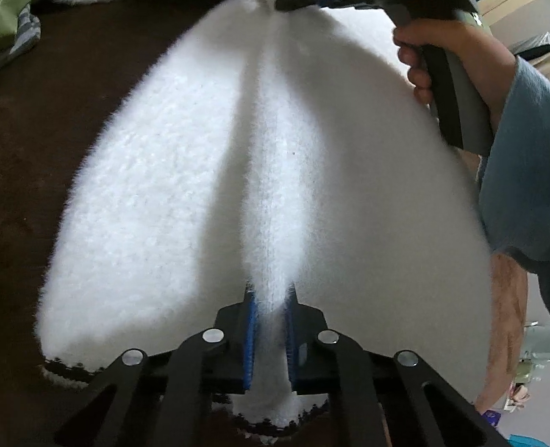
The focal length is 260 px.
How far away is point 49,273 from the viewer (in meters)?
0.087

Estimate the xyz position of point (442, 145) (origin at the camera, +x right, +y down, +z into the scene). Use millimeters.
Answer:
(148, -68, 186)

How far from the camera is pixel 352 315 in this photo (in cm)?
12.6

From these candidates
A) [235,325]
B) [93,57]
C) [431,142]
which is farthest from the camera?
[431,142]

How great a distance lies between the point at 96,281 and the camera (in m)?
0.094

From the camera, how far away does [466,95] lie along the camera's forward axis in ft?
0.457

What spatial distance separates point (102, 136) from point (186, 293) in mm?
95

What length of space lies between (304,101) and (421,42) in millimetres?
111

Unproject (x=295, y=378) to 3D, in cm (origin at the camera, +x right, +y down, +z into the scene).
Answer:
(0.6, 4.6, 6.8)

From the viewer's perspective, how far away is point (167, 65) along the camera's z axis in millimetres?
135

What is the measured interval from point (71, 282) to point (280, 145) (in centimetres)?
13.0

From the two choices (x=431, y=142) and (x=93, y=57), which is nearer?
(x=93, y=57)

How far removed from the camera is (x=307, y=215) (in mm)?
134

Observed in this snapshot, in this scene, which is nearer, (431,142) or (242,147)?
(242,147)

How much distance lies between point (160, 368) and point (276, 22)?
250mm

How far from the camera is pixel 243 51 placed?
0.516 ft

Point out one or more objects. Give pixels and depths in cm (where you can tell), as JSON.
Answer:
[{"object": "large fluffy white garment", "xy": [307, 163], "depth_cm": 14.3}, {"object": "dark-trimmed hem", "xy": [61, 371]}]

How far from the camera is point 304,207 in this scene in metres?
0.135
